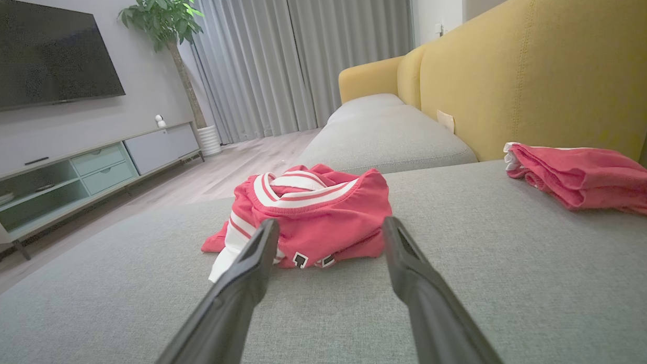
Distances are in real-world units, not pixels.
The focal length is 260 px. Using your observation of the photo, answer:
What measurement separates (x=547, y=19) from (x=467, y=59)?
279mm

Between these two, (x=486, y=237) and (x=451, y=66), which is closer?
(x=486, y=237)

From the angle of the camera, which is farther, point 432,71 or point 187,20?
point 187,20

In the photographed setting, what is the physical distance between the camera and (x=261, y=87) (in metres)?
3.935

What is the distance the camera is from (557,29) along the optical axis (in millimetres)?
483

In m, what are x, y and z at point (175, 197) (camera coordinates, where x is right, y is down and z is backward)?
(-1.176, 0.127, -2.027)

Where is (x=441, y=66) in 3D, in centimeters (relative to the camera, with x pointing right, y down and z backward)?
(47.9, -47.1, -108.1)

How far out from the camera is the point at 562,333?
161 mm

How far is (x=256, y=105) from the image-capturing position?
4.067 metres

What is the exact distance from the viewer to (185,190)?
214.7cm

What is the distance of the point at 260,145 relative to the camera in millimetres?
3531

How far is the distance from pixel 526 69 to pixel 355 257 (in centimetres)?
55.5

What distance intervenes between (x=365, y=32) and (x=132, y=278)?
3.880 m

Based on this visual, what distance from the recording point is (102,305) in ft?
0.950

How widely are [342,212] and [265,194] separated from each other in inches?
3.37

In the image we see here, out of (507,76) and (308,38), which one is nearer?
(507,76)

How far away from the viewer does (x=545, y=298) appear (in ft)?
0.611
